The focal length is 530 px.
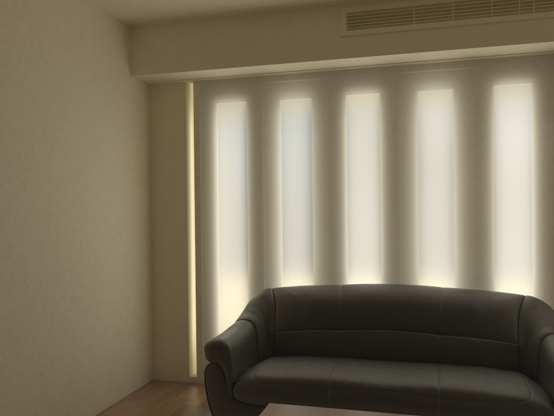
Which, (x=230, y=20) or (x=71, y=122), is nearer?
(x=71, y=122)

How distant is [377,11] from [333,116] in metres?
0.84

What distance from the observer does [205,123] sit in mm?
4568

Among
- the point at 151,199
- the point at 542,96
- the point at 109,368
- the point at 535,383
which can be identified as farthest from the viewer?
the point at 151,199

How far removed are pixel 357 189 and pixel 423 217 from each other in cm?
55

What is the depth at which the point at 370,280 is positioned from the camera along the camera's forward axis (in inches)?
165

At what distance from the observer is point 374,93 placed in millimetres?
4178

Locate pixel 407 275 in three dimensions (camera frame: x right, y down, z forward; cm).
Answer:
(101, 52, 411)

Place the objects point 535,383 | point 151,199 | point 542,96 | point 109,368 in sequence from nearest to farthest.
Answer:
point 535,383, point 542,96, point 109,368, point 151,199

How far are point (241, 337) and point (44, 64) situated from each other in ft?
7.23

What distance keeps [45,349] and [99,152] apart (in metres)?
1.45

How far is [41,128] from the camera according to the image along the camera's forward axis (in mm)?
3414

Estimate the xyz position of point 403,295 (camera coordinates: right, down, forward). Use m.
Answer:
(0.90, 0.62, 3.78)

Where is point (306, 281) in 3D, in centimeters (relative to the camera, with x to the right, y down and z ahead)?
(24, 60, 433)

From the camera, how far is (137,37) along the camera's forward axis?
14.5ft

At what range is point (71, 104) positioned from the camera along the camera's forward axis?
3.71 meters

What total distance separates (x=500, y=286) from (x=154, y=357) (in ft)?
9.66

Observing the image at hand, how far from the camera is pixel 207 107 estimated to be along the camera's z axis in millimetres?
4564

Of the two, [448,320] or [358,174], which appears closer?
[448,320]

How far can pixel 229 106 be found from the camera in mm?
4508

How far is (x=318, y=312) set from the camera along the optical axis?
3876mm

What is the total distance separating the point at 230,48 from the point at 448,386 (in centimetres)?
289
